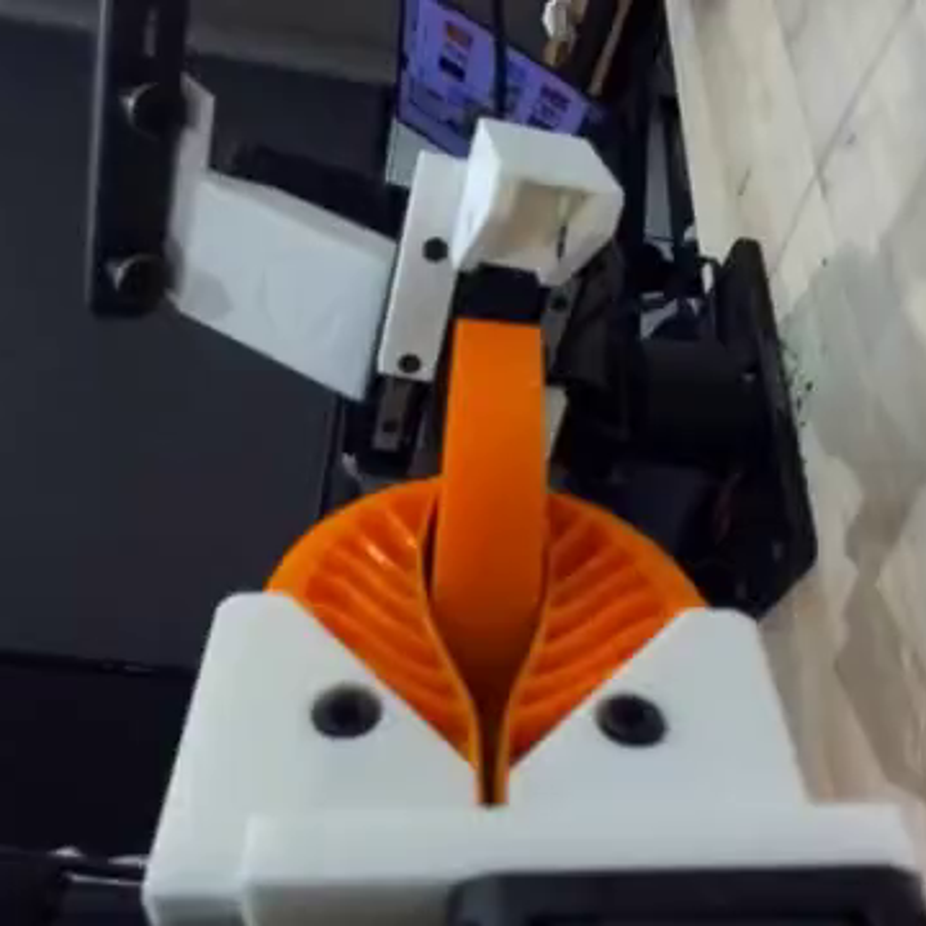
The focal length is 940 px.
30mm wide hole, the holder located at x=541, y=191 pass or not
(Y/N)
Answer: N
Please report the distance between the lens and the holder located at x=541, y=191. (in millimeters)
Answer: roughly 253mm
